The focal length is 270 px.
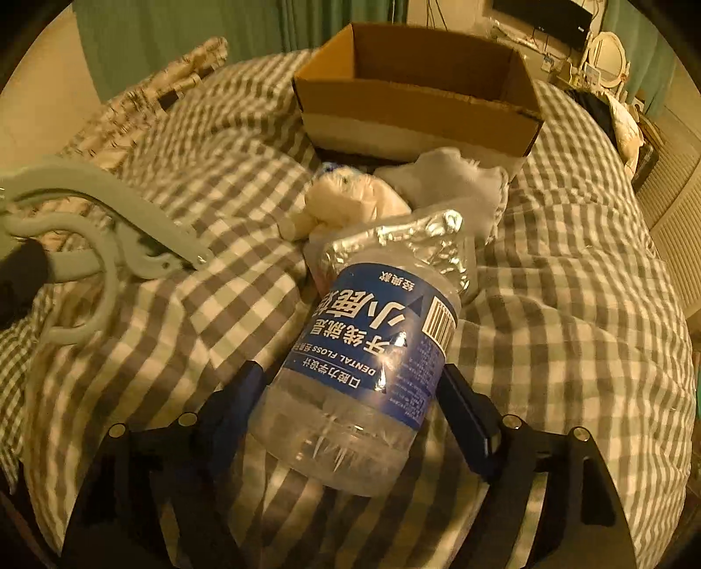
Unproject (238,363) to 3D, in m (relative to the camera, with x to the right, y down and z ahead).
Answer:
(-0.053, 0.033, 0.117)

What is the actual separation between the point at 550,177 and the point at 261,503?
0.35 m

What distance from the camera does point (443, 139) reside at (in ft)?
0.63

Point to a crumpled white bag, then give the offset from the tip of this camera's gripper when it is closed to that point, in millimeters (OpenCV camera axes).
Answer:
(350, 206), offset (-1, -84, 11)

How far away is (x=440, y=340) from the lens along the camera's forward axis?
0.10 m

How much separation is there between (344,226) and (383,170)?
124 mm

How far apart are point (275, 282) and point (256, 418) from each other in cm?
8.0

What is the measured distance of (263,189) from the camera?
0.621 feet

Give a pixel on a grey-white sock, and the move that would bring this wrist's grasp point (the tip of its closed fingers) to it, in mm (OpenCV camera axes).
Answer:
(455, 180), offset (75, -118, 42)

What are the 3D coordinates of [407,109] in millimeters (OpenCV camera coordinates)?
(45, -147, 175)

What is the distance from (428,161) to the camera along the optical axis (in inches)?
7.21

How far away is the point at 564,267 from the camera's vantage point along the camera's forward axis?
0.13 metres

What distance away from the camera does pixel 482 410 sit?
0.08 metres

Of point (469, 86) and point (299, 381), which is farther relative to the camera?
point (469, 86)

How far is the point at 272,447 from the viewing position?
75 millimetres

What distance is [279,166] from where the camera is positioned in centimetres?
20.3

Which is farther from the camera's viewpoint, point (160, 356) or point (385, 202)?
point (385, 202)

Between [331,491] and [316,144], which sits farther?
[316,144]

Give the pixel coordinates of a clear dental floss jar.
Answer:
(372, 350)

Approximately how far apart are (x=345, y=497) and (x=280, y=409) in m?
0.06
